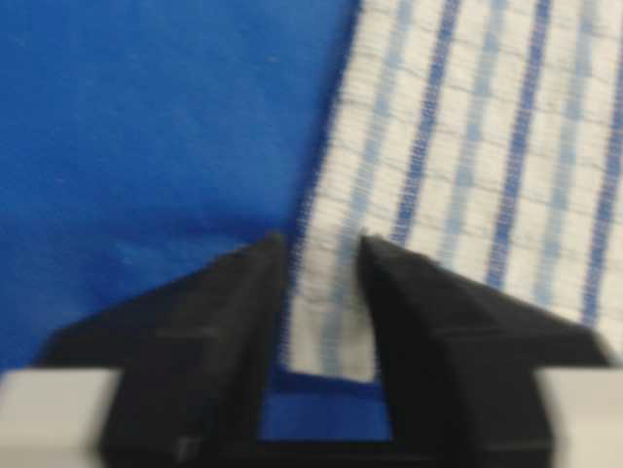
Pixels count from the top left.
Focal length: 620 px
What's the z-distance of the spot at 168,118 from the camera? Tell me briefly.
Depth: 16.4 centimetres.
what's the real distance the spot at 168,118 to the spot at 315,227
Tell me briefly.
~4.8 centimetres
Say the depth of the spot at 337,268. Tell me briefly.
Roughly 16.4 centimetres from the viewpoint.
camera to the spot at 364,223 distance pls
Tell me briefly.
It's about 16.7 centimetres away.
does the spot at 372,384 exceed 41 centimetres in distance from the camera
Yes or no?
No
